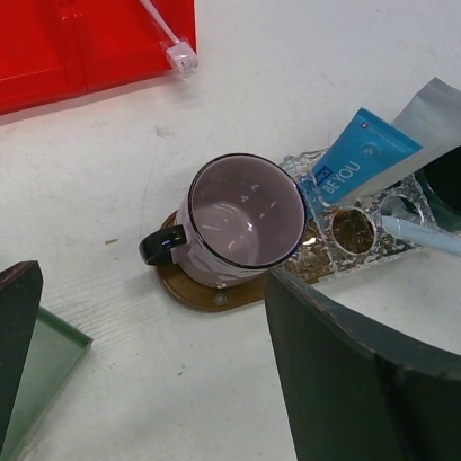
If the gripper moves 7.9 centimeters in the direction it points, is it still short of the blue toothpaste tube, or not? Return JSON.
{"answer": true}

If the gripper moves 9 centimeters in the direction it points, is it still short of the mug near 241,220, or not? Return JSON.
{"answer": true}

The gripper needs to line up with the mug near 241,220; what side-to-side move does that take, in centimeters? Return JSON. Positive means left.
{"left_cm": -7.1}

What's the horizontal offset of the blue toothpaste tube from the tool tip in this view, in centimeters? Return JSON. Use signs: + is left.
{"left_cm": -13.8}

